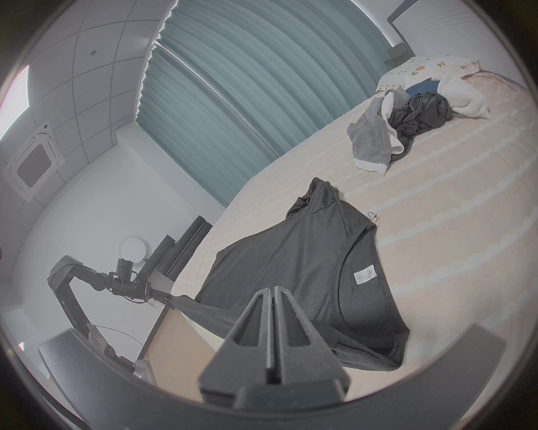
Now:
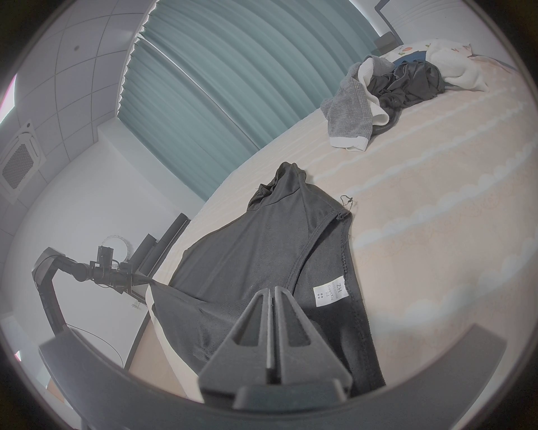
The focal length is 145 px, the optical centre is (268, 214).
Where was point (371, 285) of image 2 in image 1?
[389, 269]
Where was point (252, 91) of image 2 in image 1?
[270, 101]
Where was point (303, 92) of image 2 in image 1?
[320, 102]
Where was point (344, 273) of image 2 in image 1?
[373, 263]
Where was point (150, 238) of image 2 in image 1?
[169, 239]
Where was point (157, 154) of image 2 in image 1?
[176, 159]
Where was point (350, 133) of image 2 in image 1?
[373, 159]
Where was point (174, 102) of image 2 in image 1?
[194, 110]
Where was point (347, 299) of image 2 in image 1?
[376, 277]
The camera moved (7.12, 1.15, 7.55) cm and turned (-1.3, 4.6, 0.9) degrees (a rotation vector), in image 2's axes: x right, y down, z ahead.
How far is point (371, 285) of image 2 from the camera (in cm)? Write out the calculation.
Match in image 1: (389, 269)
Lens distortion: too large to triangulate
Depth ≈ 9.4 cm
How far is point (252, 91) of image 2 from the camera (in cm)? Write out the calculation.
Match in image 1: (270, 101)
Lens distortion: too large to triangulate
Depth ≈ 120.2 cm
